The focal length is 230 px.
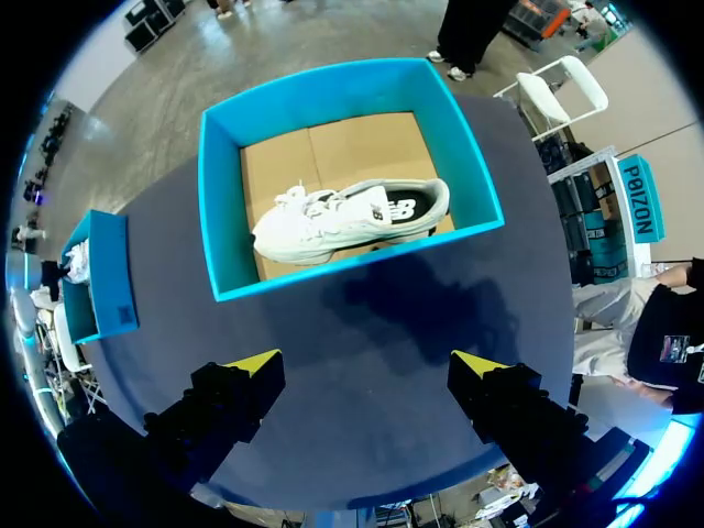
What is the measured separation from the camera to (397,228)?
0.285 m

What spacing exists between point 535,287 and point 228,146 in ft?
2.186

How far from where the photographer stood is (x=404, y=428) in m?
0.386

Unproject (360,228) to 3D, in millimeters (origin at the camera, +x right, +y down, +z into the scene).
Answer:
(-9, -51, 275)

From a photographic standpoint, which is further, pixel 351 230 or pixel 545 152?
pixel 545 152

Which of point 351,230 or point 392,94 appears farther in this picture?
point 392,94

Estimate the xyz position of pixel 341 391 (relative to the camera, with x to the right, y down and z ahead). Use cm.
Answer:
(-4.8, 22.0, 38.1)

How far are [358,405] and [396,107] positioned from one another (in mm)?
575

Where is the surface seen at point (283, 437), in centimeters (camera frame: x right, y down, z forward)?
(-17.9, 35.4, 37.3)

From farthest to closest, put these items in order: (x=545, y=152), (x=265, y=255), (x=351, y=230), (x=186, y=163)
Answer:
(x=545, y=152) > (x=186, y=163) > (x=265, y=255) > (x=351, y=230)

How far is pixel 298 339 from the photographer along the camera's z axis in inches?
14.86

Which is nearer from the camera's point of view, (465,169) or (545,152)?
(465,169)

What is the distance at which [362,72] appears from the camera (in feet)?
0.867

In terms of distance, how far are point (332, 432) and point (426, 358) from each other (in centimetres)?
24.4

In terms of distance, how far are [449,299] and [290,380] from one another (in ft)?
1.061

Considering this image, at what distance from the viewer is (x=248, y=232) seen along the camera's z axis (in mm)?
362

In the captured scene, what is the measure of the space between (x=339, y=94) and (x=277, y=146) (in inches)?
5.99

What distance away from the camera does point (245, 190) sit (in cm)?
36.7

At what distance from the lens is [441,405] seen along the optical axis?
391 millimetres

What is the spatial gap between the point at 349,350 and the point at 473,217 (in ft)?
0.973

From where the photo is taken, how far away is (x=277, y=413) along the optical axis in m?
0.374

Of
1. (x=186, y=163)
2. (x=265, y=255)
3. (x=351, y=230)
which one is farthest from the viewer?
(x=186, y=163)

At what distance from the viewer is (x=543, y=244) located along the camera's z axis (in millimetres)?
406
